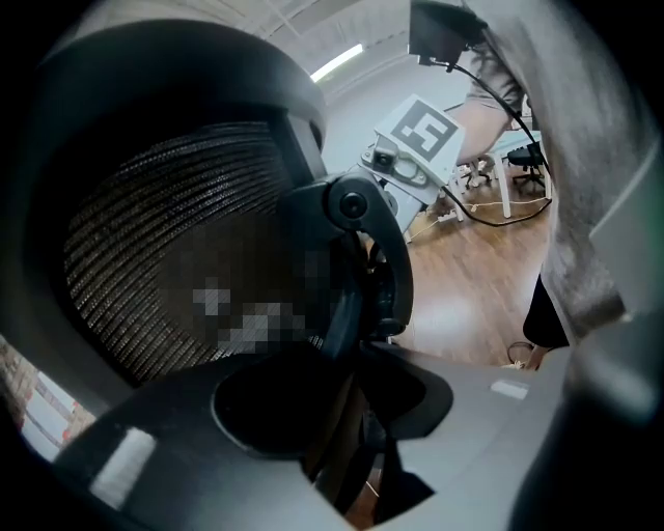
**What's the 3D distance the surface at column 387, row 123 to the surface at column 427, row 281, in centimeters? Use a full sentence.**
The distance of the surface at column 387, row 123 from the surface at column 427, row 281 is about 135.6 cm.

**What's the 3D distance the surface at column 336, row 168 to the surface at column 343, row 155, in centimeters? Use a full sentence.**
The distance of the surface at column 336, row 168 from the surface at column 343, row 155 is about 29.7 cm.

**What's the 3D distance the surface at column 457, row 326 to the surface at column 453, row 258, in centimeters? Use a full sentence.**
The distance of the surface at column 457, row 326 from the surface at column 453, row 258 is about 65.9 cm.

